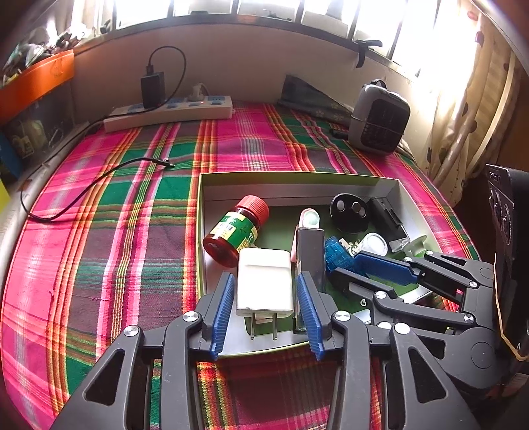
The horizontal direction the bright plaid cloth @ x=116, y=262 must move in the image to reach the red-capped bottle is right.
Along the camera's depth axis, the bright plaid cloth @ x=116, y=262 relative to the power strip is closer.
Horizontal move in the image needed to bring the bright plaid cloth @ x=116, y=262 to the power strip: right.
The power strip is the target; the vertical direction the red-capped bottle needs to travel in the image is up.
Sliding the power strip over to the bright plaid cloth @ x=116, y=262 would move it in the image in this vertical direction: down.
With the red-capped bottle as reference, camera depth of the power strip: farther.
